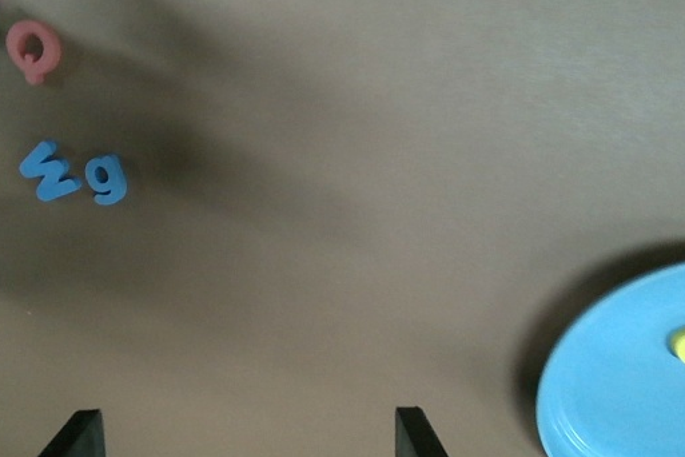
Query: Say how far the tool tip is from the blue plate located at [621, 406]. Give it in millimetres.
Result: about 301 mm
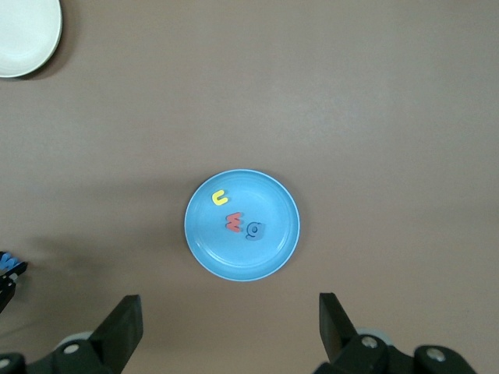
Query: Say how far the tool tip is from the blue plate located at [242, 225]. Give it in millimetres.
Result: about 371 mm
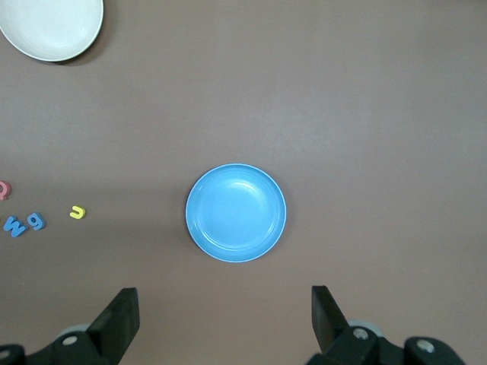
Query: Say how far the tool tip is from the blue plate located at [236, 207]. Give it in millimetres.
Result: about 433 mm
